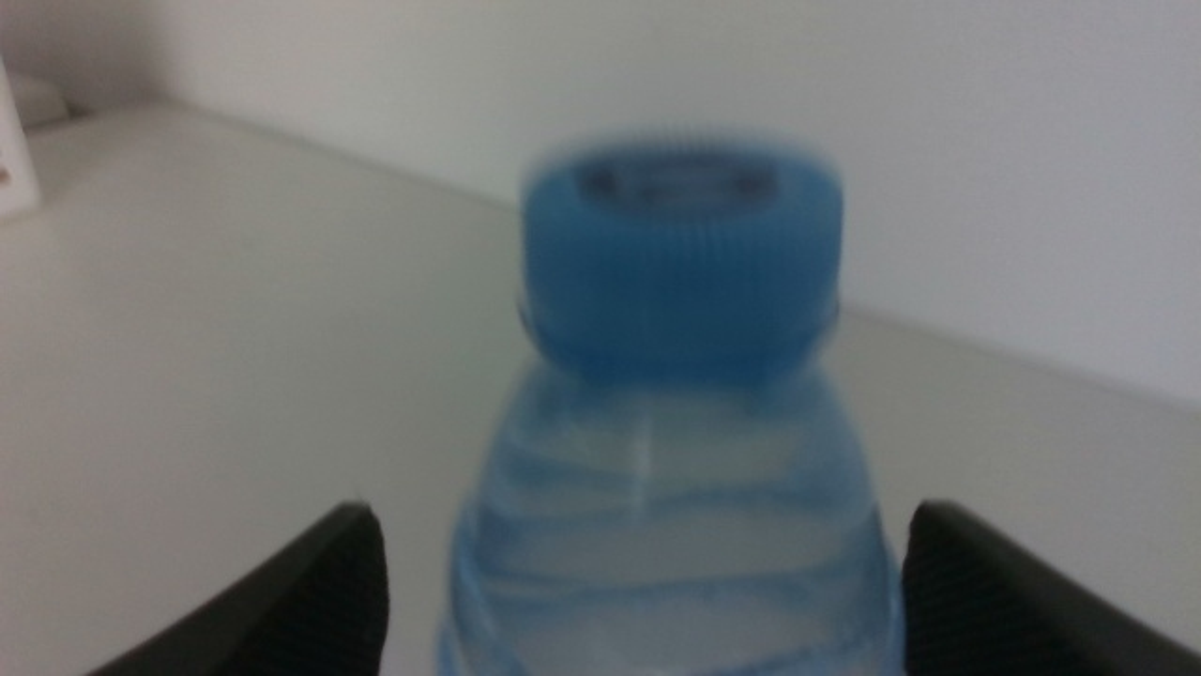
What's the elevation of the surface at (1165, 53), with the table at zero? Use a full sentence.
Measured up from the table, the surface at (1165, 53) is at 4.9 inches.
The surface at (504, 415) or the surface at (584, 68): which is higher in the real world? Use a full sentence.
The one that's higher is the surface at (584, 68).
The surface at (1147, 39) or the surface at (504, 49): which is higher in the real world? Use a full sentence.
Of the surface at (1147, 39) and the surface at (504, 49), the surface at (1147, 39) is higher.
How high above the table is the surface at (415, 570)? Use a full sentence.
The surface at (415, 570) is 0.0 inches above the table.
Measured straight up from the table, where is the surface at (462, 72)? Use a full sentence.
The surface at (462, 72) is 3.2 inches above the table.
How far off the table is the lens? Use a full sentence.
The camera is 7.5 inches above the table.
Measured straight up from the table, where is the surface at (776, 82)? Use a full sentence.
The surface at (776, 82) is 3.9 inches above the table.
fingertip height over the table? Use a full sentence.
The tool tip's height over the table is 4.0 inches.
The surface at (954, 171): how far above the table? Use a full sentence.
Measured up from the table, the surface at (954, 171) is at 3.0 inches.
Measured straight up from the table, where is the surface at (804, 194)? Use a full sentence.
Relative to the table, the height of the surface at (804, 194) is 2.1 inches.
